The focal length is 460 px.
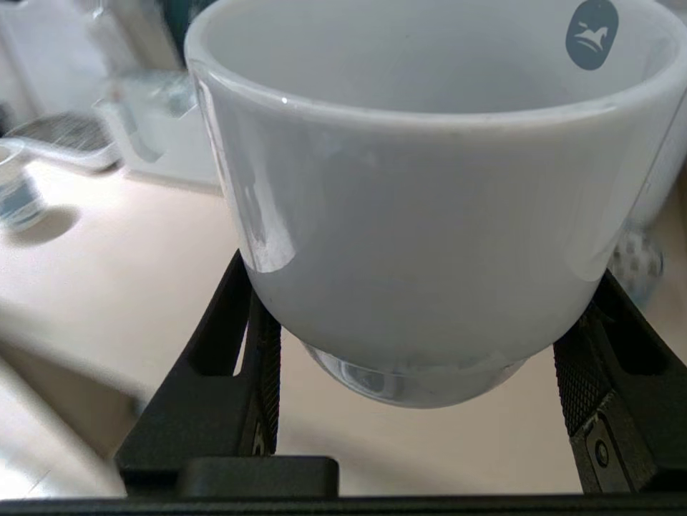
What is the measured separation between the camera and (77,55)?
64.8 cm

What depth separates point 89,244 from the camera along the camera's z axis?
0.583m

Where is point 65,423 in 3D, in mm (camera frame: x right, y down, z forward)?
(-450, 268, 780)

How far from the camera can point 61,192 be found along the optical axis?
67.9cm

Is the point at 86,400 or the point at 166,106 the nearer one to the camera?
the point at 166,106

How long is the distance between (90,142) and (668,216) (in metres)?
0.798

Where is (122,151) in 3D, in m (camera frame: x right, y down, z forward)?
(-0.295, -0.143, 0.642)

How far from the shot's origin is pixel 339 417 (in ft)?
1.243

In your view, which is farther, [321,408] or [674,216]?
[674,216]

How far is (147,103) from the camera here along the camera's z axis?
1.898 feet

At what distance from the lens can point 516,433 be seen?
35.2 cm

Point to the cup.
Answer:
[429,214]

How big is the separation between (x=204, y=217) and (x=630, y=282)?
48.3cm

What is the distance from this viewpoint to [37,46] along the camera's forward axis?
2.194ft

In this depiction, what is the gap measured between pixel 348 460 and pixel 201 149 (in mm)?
403

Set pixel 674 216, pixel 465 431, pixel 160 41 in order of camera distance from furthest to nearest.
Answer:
1. pixel 160 41
2. pixel 674 216
3. pixel 465 431

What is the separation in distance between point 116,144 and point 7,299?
0.236m

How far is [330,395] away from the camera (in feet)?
1.292
